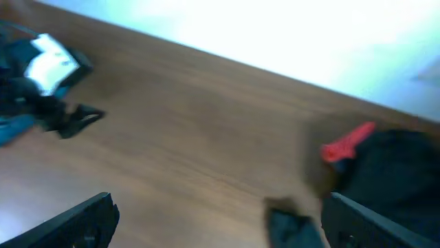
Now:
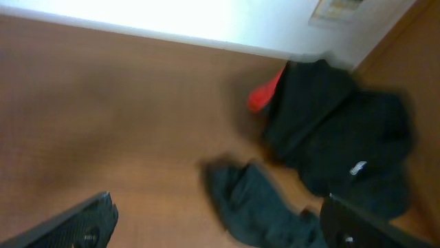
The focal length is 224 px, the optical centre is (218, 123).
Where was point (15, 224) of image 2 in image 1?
[141, 210]
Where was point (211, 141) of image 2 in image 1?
[279, 183]
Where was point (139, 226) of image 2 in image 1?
[213, 238]
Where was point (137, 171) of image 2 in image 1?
[218, 194]
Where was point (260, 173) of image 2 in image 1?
[314, 233]
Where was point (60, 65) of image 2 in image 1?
[175, 89]
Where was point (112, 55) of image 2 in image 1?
[213, 84]
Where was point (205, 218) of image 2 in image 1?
[260, 247]
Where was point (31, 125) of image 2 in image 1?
[153, 139]
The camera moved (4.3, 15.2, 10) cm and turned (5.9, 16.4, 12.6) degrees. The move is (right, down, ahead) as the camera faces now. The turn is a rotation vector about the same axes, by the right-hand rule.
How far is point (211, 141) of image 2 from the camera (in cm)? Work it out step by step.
Same point in image 1: (279, 183)
Lens distortion: small
With the camera's turn undone = (279, 183) rotated by (-5.9, -16.4, -12.6) degrees = (229, 197)
Shift in y = 197 - 141 = 56 px
Pixels from centre = 197 - 123 = 74 px
Depth = (focal length · move down - pixels from centre · move ahead) / shift = (224 · 15.2 - 74 · 10) / 56 = (3404.8 - 740) / 56 = 2664.8 / 56 = 47.6 cm
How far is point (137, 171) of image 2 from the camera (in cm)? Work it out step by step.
Same point in image 1: (218, 194)
Lens distortion: small
With the camera's turn undone = (218, 194) rotated by (-5.9, -16.4, -12.6) degrees = (171, 229)
Shift in y = 229 - 171 = 58 px
Pixels from centre = 229 - 123 = 106 px
Depth = (focal length · move down - pixels from centre · move ahead) / shift = (224 · 15.2 - 106 · 10) / 58 = (3404.8 - 1060) / 58 = 2344.8 / 58 = 40.4 cm
